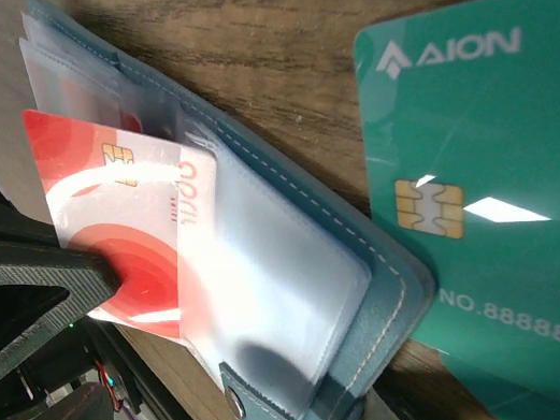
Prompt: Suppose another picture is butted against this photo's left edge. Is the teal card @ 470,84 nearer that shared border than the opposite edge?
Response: no

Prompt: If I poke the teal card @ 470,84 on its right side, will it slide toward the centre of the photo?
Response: yes

